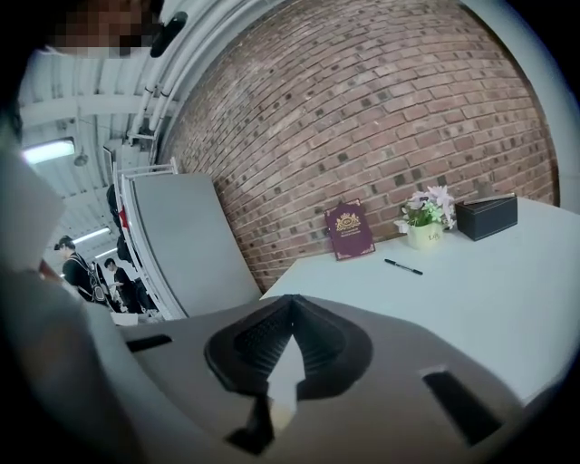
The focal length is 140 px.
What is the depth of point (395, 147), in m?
0.421
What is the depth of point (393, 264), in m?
0.358
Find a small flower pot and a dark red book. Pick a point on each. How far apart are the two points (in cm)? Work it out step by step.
Small flower pot: at (418, 234), depth ~ 34.4 cm
Dark red book: at (349, 231), depth ~ 51.6 cm
Offset in the image plane ~ 17.4 cm
Depth offset = 51.6 - 34.4 = 17.2 cm
Straight-line distance = sqrt(offset in the image plane**2 + depth offset**2) = sqrt(17.4**2 + 17.2**2) = 24.5 cm
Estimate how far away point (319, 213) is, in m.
0.647
